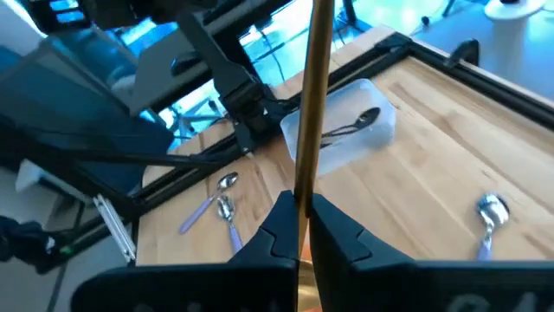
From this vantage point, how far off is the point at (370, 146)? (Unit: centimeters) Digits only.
49.0

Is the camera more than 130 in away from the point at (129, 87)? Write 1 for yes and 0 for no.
0

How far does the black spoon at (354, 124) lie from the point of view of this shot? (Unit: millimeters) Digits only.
540

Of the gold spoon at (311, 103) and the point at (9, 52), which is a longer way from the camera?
point at (9, 52)

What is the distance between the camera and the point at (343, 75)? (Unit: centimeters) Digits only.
65.2

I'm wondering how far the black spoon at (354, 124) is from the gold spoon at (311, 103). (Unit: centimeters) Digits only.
46.9

